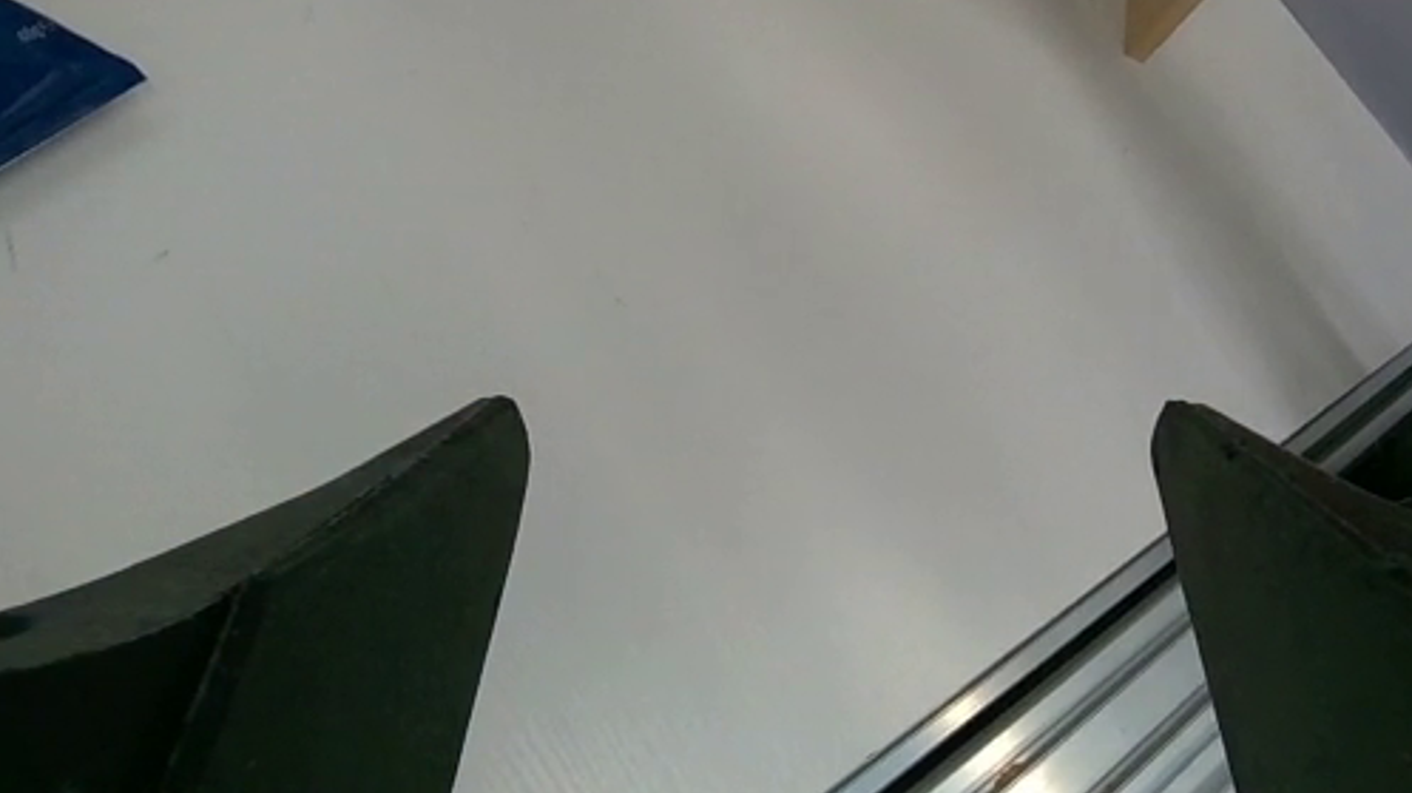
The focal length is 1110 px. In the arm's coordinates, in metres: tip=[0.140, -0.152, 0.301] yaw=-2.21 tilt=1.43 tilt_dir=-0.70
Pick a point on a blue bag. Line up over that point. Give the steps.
Blue bag: pixel (26, 78)
Where the gripper would land: (523, 750)
Error right in the picture: about -0.214 m
Error up in the picture: about 0.205 m
Picture right, in the arm's axes = (cos(yaw), sin(yaw)) = (cos(-2.21), sin(-2.21)) = (-0.597, -0.803)
Picture up, in the arm's axes = (-sin(yaw), cos(yaw)) = (0.803, -0.597)
Move = error right * picture right + error up * picture up = -0.214 * (-0.597, -0.803) + 0.205 * (0.803, -0.597) = (0.292, 0.049) m
Target = tip + move = (0.140, -0.152) + (0.292, 0.049) = (0.432, -0.103) m
Length of the move = sqrt(0.292^2 + 0.049^2) = 0.296 m
Lined up before moving (within 0.02 m)? 0.296 >= 0.02, so no
